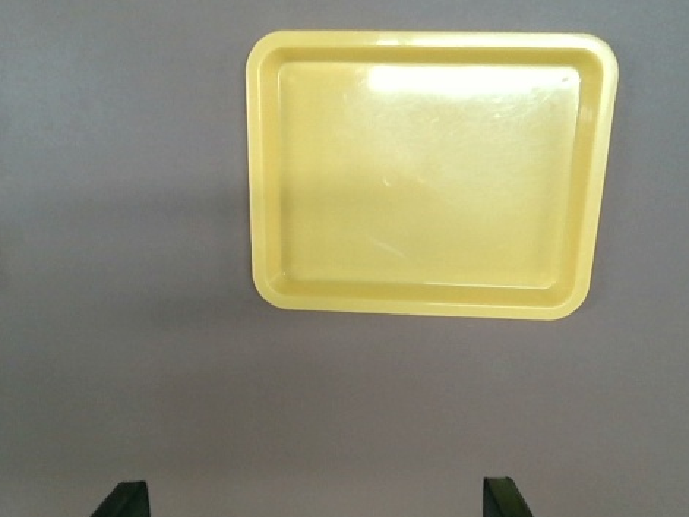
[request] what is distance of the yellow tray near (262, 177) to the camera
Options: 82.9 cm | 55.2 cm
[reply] 55.2 cm
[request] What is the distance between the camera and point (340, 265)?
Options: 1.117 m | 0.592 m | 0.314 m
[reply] 0.592 m
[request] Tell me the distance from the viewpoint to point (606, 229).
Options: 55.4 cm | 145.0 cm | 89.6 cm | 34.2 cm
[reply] 55.4 cm
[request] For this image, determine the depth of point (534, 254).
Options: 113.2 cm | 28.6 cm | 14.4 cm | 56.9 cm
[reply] 56.9 cm
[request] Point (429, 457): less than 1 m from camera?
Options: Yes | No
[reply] Yes
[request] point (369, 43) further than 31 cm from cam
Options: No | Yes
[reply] Yes
